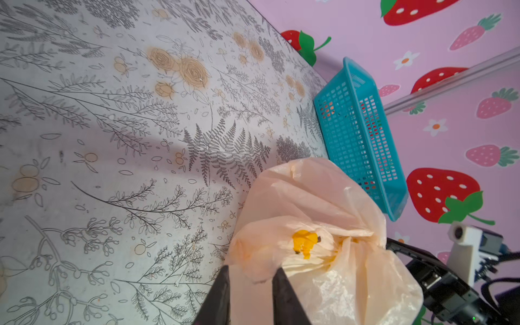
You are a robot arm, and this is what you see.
<question>Measure how far the blue basket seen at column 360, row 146 is from the gripper's fingertips. I need it in centimeters.</question>
<answer>40.0 cm</answer>
